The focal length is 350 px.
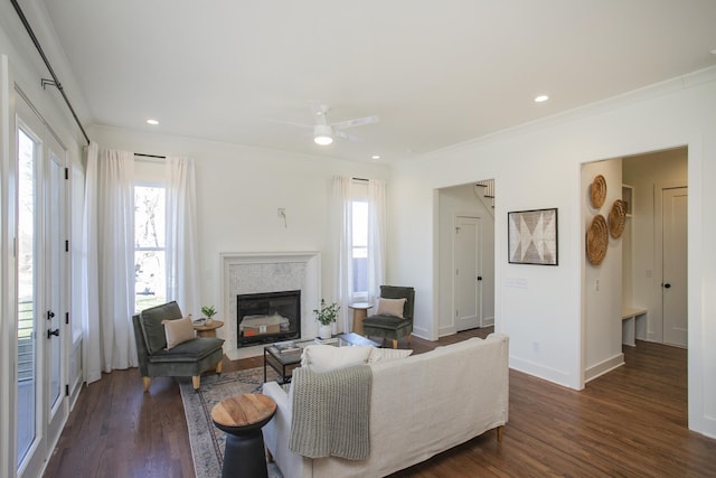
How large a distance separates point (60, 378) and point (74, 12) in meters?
2.94

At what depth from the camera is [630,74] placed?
2.98 m

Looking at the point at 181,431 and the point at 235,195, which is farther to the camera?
the point at 235,195

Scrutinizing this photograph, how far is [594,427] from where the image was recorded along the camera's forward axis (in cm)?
305

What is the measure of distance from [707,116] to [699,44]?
71 centimetres

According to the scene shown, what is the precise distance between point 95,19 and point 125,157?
245 centimetres

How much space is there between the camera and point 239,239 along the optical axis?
520cm

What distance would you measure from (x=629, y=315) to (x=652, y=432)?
2.79 m

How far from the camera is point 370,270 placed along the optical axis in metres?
6.25

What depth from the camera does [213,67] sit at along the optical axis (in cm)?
290

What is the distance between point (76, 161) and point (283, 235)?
8.80 feet

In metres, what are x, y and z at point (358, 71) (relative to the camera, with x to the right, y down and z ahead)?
(0.00, -1.41, 2.94)

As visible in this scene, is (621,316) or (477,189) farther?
(477,189)

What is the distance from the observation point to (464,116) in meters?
4.01

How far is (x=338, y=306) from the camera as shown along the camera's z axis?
5.88 meters

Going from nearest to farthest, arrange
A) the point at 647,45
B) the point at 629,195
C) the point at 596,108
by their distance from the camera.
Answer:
the point at 647,45 < the point at 596,108 < the point at 629,195

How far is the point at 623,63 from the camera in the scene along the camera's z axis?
280cm

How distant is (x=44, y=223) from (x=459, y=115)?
395 cm

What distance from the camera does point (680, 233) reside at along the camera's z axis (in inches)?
206

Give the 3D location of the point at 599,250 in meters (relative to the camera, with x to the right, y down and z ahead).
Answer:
(2.82, 0.13, 4.11)

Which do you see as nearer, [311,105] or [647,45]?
[647,45]

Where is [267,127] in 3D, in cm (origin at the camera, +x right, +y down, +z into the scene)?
(-113, -140, 440)

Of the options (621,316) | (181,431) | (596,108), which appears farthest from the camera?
(621,316)
